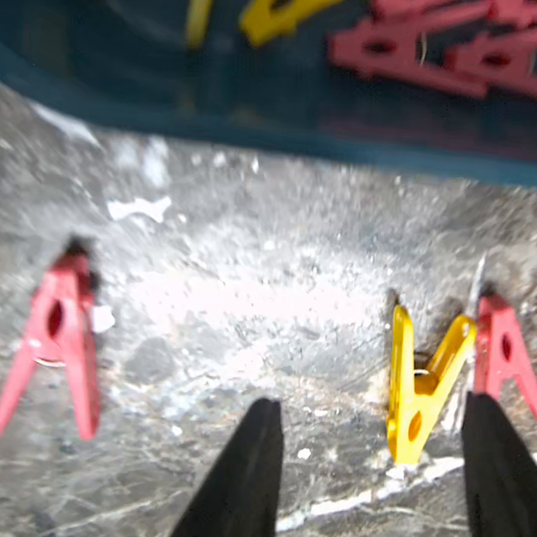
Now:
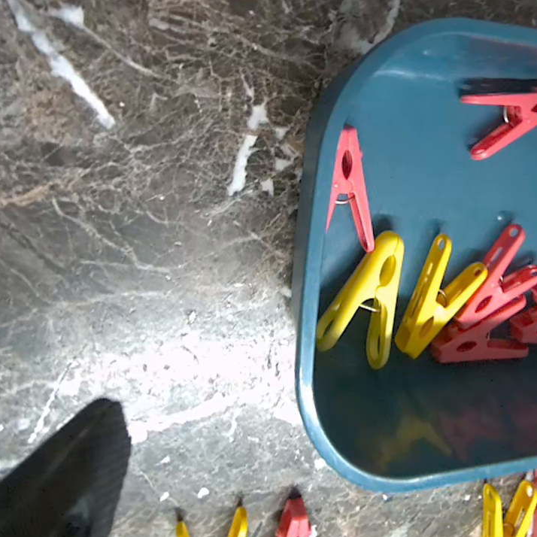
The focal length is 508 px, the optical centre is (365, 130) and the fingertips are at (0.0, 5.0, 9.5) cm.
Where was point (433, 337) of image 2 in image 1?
[303, 18]
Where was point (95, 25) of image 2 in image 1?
out of view
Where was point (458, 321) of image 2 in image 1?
[373, 3]
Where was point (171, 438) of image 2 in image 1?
out of view
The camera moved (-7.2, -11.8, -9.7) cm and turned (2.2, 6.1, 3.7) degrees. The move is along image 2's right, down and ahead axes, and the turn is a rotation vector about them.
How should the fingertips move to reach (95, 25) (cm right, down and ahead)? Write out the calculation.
Match in image 1: out of view, so can't triangulate
Estimated depth ≈ 19.5 cm
Right of the camera ≈ -10.4 cm
Down from the camera ≈ -3.8 cm
Offset = (right, down, depth) - fingertips = (-10.4, -3.8, 19.5) - (0.0, 5.0, 9.5) = (-10.4, -8.8, 10.0) cm
Would closing now pinch that exact spot? no
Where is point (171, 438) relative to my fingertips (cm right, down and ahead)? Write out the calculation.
Match in image 1: out of view, so can't triangulate
Estimated depth ≈ 22.3 cm
Right of the camera ≈ -8.5 cm
Down from the camera ≈ 12.7 cm
Offset = (right, down, depth) - fingertips = (-8.5, 12.7, 22.3) - (0.0, 5.0, 9.5) = (-8.5, 7.7, 12.8) cm
Would closing now pinch that exact spot? no
